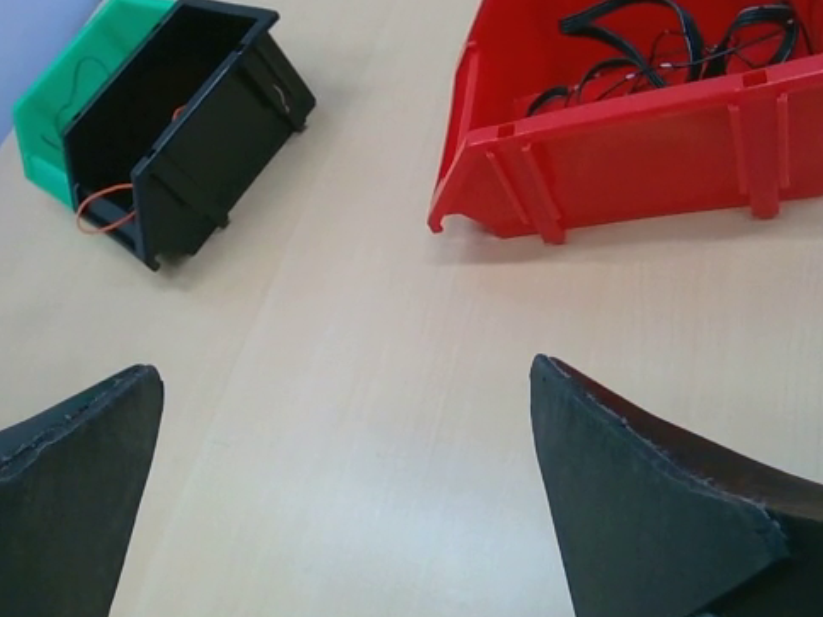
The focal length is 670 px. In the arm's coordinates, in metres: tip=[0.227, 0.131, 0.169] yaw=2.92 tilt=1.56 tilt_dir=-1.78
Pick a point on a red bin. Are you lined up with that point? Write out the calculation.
Red bin: at (636, 150)
Where the gripper would land, going straight down: (546, 560)
Gap right in the picture ≈ 0.078 m
Gap up in the picture ≈ 0.133 m
Picture right, in the arm's axes = (cos(yaw), sin(yaw)) = (cos(2.92), sin(2.92)) = (-0.976, 0.220)
Picture up, in the arm's axes = (-sin(yaw), cos(yaw)) = (-0.220, -0.976)
Move = gap right × picture right + gap up × picture up = 0.078 × (-0.976, 0.220) + 0.133 × (-0.220, -0.976) = (-0.105, -0.113) m
New position = tip + move = (0.227, 0.131) + (-0.105, -0.113) = (0.122, 0.018) m
Distance to move = √((-0.105)² + (-0.113)²) = 0.154 m
Lined up (within 0.02 m)? 0.154 ≥ 0.02, so no
